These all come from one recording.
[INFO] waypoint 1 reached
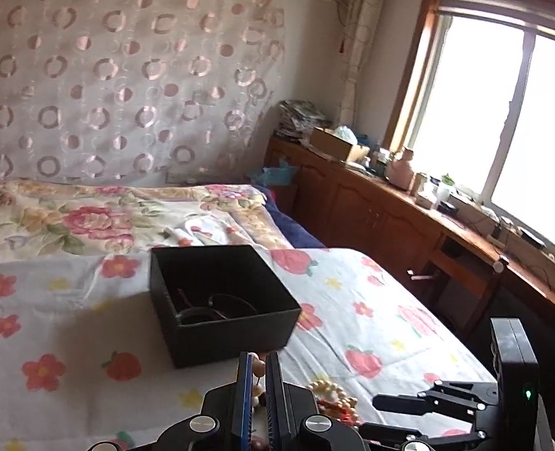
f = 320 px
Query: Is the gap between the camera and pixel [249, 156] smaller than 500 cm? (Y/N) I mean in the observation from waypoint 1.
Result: Y
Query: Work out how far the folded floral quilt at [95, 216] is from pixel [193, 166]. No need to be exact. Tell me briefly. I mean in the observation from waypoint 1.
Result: They're about 122 cm apart.
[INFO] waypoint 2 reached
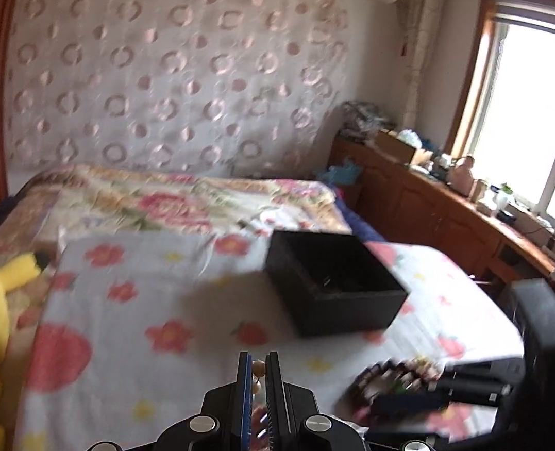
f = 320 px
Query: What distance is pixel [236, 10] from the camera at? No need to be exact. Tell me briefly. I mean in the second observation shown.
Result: 171 cm, roughly.
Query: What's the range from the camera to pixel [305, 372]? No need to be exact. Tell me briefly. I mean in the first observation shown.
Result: Its depth is about 30 cm.
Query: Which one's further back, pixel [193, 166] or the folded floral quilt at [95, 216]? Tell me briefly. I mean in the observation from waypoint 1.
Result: It would be pixel [193, 166].
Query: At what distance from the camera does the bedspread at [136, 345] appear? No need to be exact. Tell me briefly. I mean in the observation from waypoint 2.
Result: About 25 cm.
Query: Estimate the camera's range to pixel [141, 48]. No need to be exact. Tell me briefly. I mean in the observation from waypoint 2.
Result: 161 cm.
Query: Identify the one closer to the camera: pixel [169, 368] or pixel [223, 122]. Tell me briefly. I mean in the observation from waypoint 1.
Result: Pixel [169, 368], it seems.
